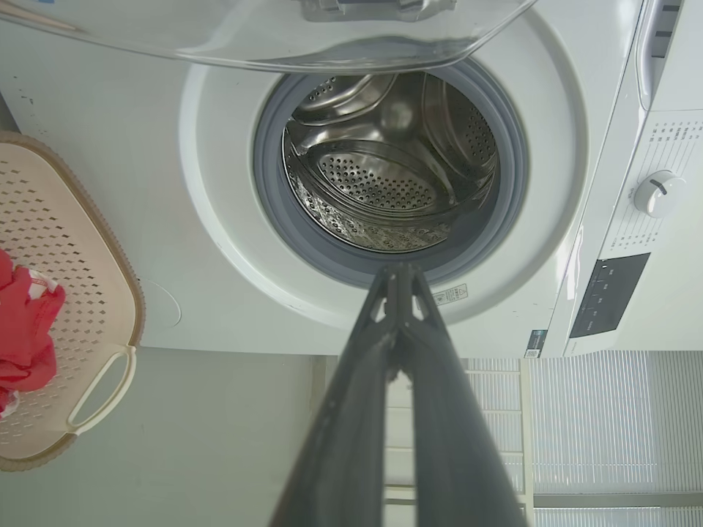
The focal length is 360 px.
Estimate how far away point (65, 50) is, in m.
0.38
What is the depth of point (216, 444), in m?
0.91
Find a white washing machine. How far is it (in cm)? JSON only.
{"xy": [422, 129], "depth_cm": 45.8}
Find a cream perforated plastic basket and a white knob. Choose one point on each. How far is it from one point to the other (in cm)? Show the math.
Cream perforated plastic basket: pixel (15, 202), depth ≈ 38.7 cm
White knob: pixel (660, 192), depth ≈ 43.5 cm
Gap in the image plane ≈ 75.9 cm
Depth gap = 43.5 - 38.7 = 4.8 cm
Straight-line distance = √(gap in the image plane² + depth gap²) = √(75.9² + 4.8²) = 76.1 cm
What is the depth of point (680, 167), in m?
0.44
